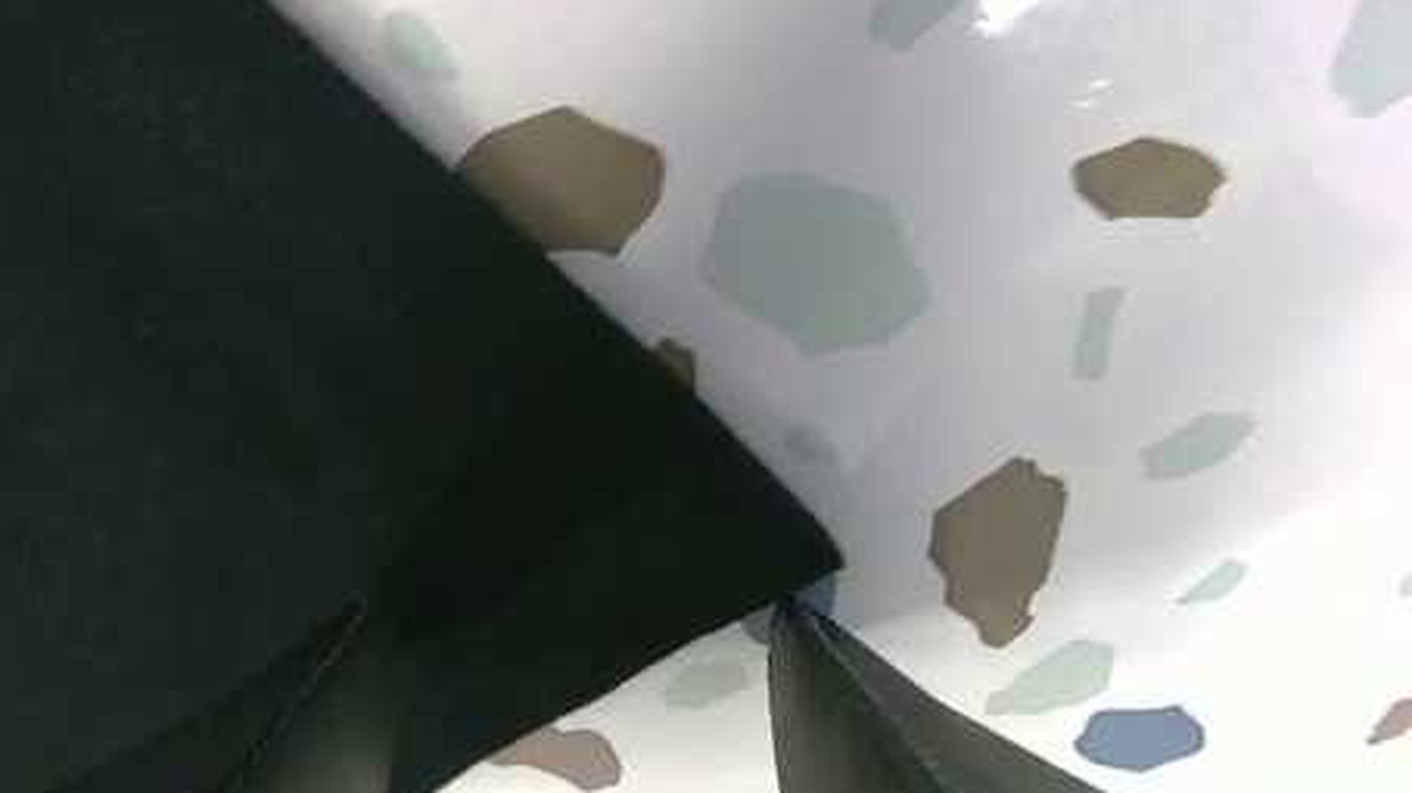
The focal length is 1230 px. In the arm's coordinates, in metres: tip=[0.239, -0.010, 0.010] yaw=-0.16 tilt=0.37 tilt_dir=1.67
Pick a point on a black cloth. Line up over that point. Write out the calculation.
Black cloth: pixel (45, 349)
Going straight down, the gripper lands at: (582, 615)
Offset right in the picture ≈ -0.060 m
Offset up in the picture ≈ 0.035 m
Picture right, in the arm's axes = (cos(yaw), sin(yaw)) = (cos(-0.16), sin(-0.16)) = (0.987, -0.159)
Picture up, in the arm's axes = (-sin(yaw), cos(yaw)) = (0.159, 0.987)
Move = offset right × picture right + offset up × picture up = -0.060 × (0.987, -0.159) + 0.035 × (0.159, 0.987) = (-0.054, 0.044) m
Target = tip + move = (0.239, -0.010) + (-0.054, 0.044) = (0.185, 0.034) m
Length of the move = √((-0.054)² + 0.044²) = 0.070 m
Lined up before moving (within 0.02 m)? 0.070 ≥ 0.02, so no
